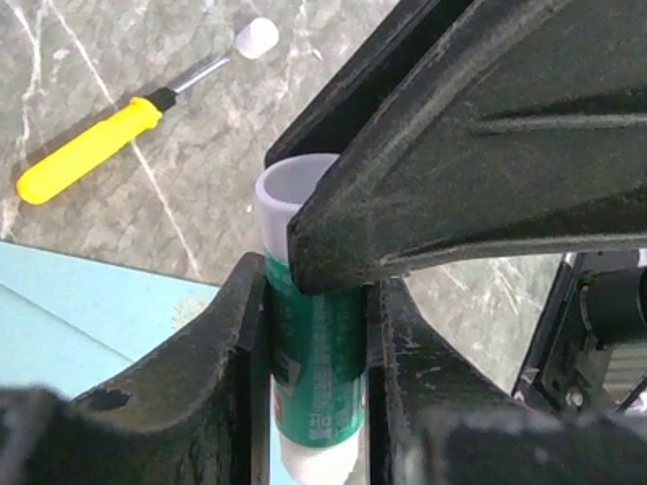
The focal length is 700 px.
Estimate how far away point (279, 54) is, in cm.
47.1
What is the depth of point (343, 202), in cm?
11.0
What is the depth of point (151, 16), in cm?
41.6
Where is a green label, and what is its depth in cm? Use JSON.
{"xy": [317, 320], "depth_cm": 10.4}
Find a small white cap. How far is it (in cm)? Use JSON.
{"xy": [256, 39], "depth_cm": 44.4}
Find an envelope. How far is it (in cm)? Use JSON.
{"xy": [75, 314], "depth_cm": 34.7}
